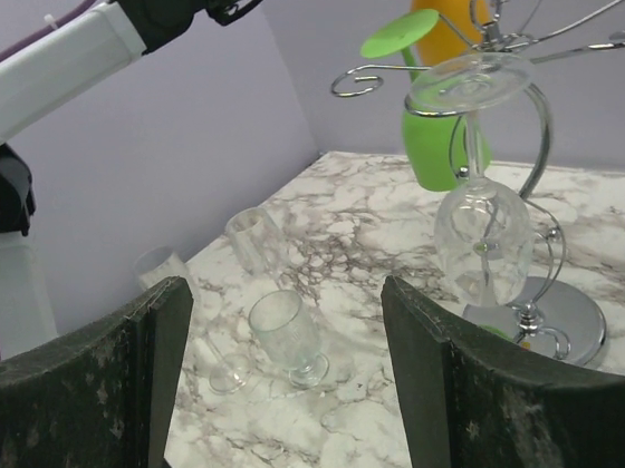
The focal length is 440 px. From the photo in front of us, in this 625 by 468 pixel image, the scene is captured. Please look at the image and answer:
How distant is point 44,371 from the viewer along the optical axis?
0.230 feet

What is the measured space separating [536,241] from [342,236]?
1.020ft

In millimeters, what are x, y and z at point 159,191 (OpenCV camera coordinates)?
(-314, -88, 886)

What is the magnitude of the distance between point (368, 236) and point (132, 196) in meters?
0.47

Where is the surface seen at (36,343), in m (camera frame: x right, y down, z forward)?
(-0.307, 0.122, 0.475)

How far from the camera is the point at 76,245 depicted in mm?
797

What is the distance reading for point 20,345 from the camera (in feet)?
1.53

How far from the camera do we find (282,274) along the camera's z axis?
2.465 feet

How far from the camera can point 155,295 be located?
0.12m

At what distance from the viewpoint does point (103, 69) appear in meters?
0.41

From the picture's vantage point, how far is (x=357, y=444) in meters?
0.46

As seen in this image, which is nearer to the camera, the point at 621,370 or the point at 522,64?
the point at 522,64

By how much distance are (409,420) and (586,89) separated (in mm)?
705

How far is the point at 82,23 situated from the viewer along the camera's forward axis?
39.1cm

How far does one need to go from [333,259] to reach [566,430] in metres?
0.69

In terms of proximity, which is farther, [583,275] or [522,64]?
[583,275]

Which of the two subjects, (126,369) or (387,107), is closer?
(126,369)

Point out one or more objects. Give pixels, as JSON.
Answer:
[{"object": "clear glass", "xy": [482, 221]}]
